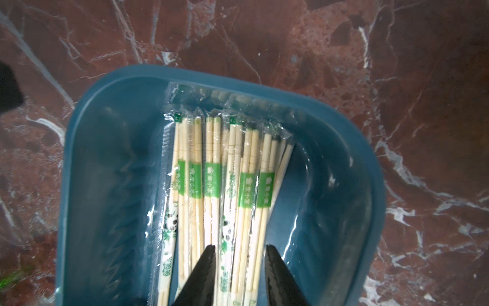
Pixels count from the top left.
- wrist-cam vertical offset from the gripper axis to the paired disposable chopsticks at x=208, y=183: up: 0.4 centimetres
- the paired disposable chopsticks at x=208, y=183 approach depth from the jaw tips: 5.4 centimetres
